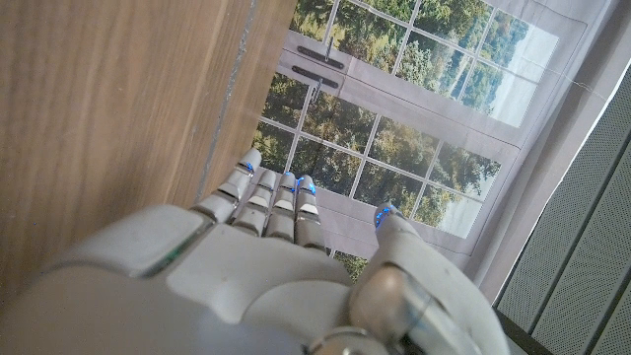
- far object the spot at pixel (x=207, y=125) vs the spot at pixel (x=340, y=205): The spot at pixel (x=340, y=205).
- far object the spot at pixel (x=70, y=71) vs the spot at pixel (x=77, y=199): The spot at pixel (x=77, y=199).
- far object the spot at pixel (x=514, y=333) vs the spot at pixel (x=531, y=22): The spot at pixel (x=514, y=333).
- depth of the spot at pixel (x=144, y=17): 15 centimeters.
